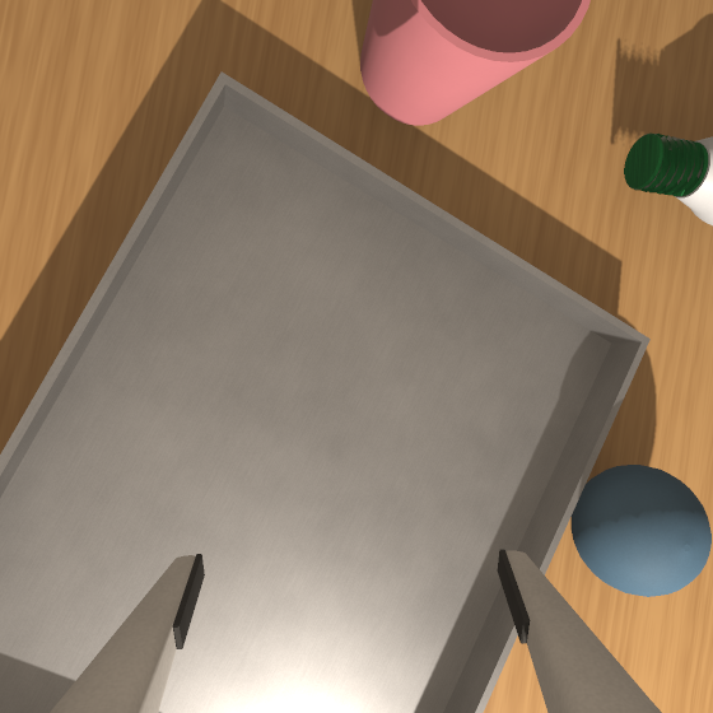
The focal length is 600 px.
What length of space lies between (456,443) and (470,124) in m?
0.150

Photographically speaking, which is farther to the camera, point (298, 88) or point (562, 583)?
point (562, 583)

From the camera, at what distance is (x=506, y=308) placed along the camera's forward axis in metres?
0.282

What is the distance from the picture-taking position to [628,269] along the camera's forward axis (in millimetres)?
302

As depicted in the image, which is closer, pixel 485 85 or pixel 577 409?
pixel 485 85

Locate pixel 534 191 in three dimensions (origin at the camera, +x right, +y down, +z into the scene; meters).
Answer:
(0.086, -0.080, 0.289)

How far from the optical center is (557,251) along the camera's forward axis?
292mm

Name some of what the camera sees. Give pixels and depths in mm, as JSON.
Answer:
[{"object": "ball", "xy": [641, 530], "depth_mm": 244}, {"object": "bulb", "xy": [674, 171], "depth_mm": 268}, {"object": "cup", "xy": [446, 66], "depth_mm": 207}, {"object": "tray", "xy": [301, 436], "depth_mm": 259}]

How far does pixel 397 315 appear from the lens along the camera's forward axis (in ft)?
0.884

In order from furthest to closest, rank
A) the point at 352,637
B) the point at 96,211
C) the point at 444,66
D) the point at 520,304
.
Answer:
the point at 520,304 → the point at 352,637 → the point at 96,211 → the point at 444,66

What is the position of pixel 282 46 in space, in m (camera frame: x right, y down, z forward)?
(-0.032, -0.135, 0.261)

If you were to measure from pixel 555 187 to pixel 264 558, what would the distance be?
220 millimetres

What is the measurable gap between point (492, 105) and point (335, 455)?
0.180m

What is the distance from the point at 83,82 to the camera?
242 mm

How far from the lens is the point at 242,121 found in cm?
25.4

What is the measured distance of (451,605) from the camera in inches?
10.81

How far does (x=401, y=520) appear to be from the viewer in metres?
0.269
